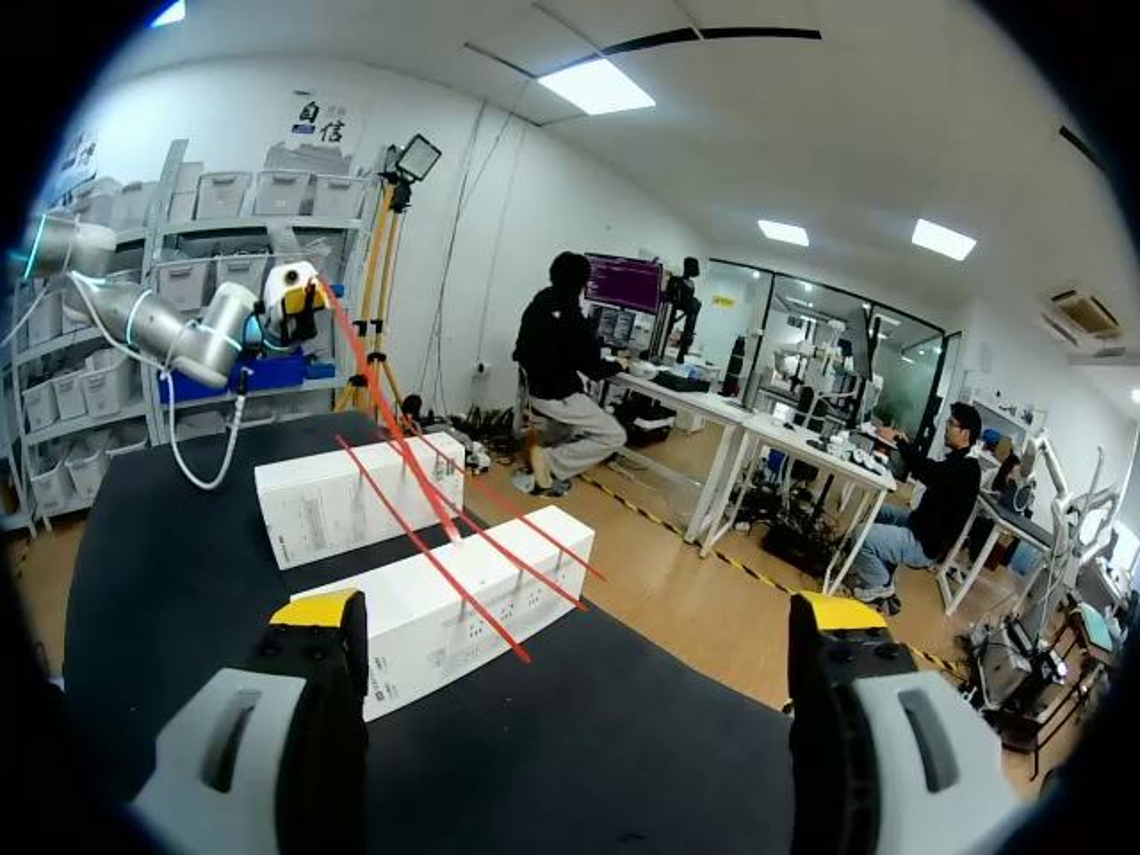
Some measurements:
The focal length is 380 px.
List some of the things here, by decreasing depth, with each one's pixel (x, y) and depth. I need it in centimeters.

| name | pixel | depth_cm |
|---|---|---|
| ceiling light panel | [775, 230] | 357.0 |
| computer monitor | [633, 284] | 234.0 |
| white desk | [727, 414] | 171.7 |
| metal shelving rack | [357, 232] | 164.2 |
| white desk | [763, 430] | 155.7 |
| computer monitor | [857, 335] | 151.3 |
| blue storage bin | [287, 371] | 144.5 |
| yellow tripod | [396, 196] | 139.0 |
| white cardboard box | [319, 506] | 34.2 |
| white cardboard box | [423, 635] | 22.7 |

